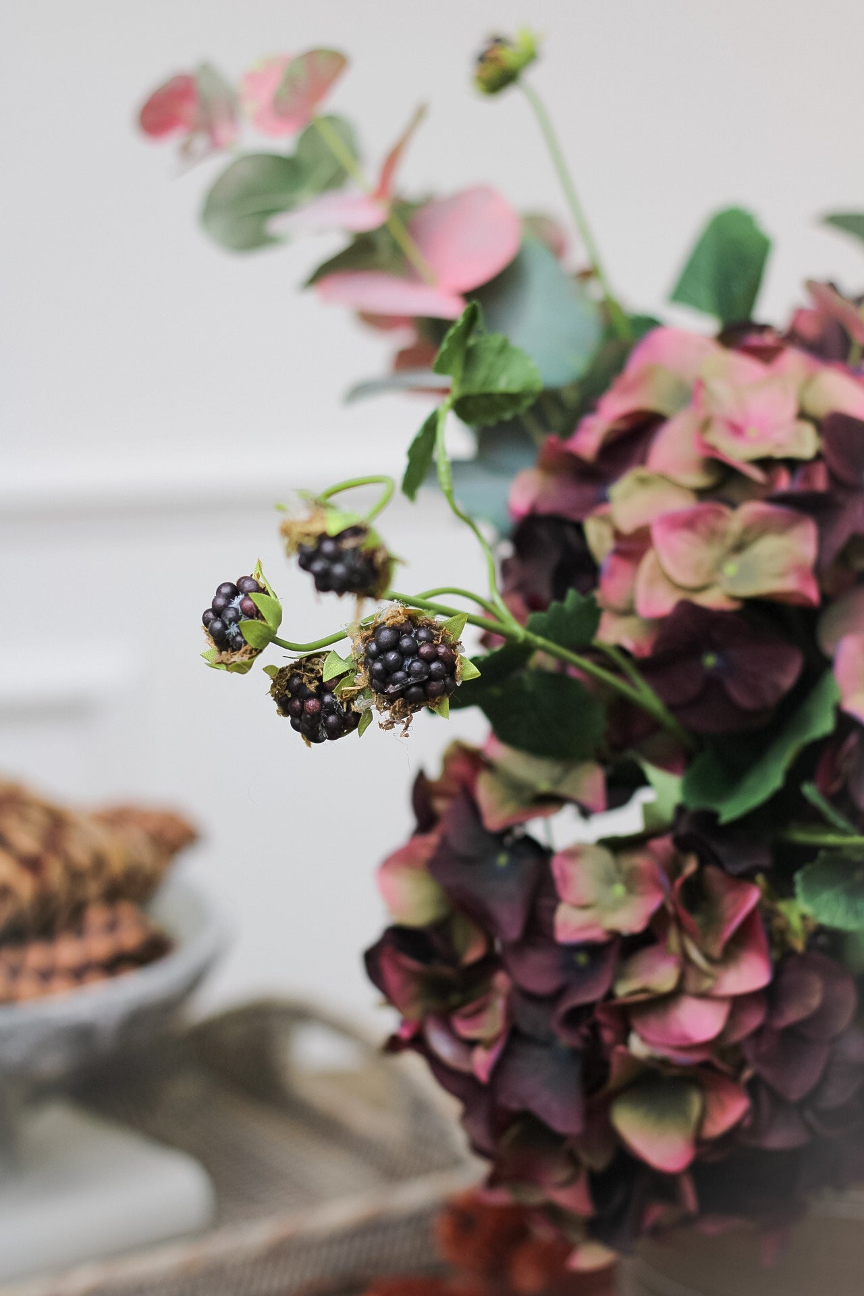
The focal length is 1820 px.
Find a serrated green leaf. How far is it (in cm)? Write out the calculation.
Location: (762, 769)
Edge pixels: (690, 809), (838, 698)
Span in pixels = √((838 − 690)² + (809 − 698)²) = 185 px
Physical span ≈ 3.3 cm
Depth = focal length × physical span ÷ span in pixels = 1820 × 3.3 ÷ 185 = 32.5 cm
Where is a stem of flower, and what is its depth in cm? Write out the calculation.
Location: (578, 211)
Edge pixels: (521, 77), (627, 341)
Span in pixels = √((627 − 521)² + (341 − 77)²) = 284 px
Physical span ≈ 5.9 cm
Depth = focal length × physical span ÷ span in pixels = 1820 × 5.9 ÷ 284 = 37.8 cm
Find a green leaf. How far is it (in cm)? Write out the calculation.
Location: (270, 190)
Edge pixels: (208, 231), (352, 133)
Span in pixels = √((352 − 208)² + (231 − 133)²) = 174 px
Physical span ≈ 3.7 cm
Depth = focal length × physical span ÷ span in pixels = 1820 × 3.7 ÷ 174 = 38.7 cm
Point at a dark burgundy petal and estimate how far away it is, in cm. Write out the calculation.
Location: (487, 870)
Edge pixels: (448, 810), (524, 928)
Span in pixels = √((524 − 448)² + (928 − 810)²) = 140 px
Physical span ≈ 2.6 cm
Depth = focal length × physical span ÷ span in pixels = 1820 × 2.6 ÷ 140 = 33.8 cm
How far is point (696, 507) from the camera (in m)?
0.318
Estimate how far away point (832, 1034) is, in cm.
32.3
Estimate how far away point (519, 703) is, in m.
0.317
